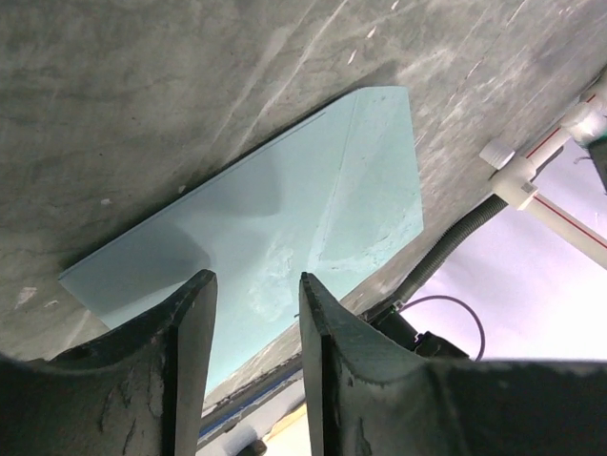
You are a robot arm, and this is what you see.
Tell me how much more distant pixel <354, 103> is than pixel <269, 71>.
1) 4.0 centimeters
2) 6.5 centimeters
1) 4.0 centimeters

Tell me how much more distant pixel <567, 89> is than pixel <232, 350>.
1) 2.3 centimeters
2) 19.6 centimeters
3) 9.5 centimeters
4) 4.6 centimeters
2) 19.6 centimeters

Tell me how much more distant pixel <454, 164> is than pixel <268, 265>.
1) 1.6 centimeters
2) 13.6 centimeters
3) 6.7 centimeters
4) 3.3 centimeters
2) 13.6 centimeters

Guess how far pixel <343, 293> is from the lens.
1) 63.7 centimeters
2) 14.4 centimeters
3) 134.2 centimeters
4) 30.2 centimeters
4) 30.2 centimeters

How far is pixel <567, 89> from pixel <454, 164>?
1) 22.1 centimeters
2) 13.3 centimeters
1) 22.1 centimeters

